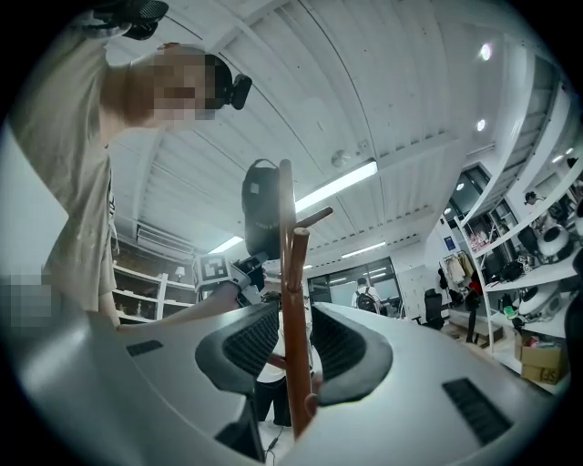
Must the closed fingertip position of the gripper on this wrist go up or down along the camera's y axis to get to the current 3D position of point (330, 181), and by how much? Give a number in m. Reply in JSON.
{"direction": "up", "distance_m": 0.628}

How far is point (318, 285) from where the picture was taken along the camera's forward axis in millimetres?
5323

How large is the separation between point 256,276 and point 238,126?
57.77 inches

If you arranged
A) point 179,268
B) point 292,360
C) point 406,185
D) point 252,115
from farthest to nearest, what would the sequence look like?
point 179,268 > point 406,185 > point 252,115 > point 292,360

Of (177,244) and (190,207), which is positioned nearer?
(190,207)

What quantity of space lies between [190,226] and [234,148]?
1.963 m

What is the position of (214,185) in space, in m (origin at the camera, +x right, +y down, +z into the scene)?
(-1.117, -0.695, 1.673)

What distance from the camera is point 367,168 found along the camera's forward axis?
4.006ft

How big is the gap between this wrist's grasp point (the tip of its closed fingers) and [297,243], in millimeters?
56

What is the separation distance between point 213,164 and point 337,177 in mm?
1448

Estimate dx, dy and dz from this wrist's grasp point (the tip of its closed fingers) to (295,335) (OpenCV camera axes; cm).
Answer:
(0.7, 7.7, 5.0)

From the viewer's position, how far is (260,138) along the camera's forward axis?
1234 mm

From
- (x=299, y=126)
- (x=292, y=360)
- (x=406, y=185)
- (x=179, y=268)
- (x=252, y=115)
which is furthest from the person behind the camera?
(x=179, y=268)

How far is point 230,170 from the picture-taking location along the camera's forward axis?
1521 millimetres

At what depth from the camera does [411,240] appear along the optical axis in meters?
3.756

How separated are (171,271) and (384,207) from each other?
16.931ft

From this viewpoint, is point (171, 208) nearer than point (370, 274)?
Yes

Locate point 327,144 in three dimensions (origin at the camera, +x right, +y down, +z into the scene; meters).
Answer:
(0.351, -1.010, 1.336)

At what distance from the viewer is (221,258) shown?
0.879ft

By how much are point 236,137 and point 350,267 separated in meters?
4.905

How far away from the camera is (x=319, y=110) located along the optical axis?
3.342 ft

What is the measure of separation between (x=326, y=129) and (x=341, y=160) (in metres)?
0.429

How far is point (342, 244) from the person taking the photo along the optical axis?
11.443 ft

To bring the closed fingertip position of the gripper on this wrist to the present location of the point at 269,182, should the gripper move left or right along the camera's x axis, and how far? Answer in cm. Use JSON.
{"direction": "left", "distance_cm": 7.0}

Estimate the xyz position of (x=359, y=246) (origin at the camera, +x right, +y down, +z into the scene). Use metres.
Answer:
(1.931, 0.323, 3.947)

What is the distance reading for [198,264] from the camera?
0.240 metres

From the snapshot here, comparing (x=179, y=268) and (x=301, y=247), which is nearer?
(x=301, y=247)
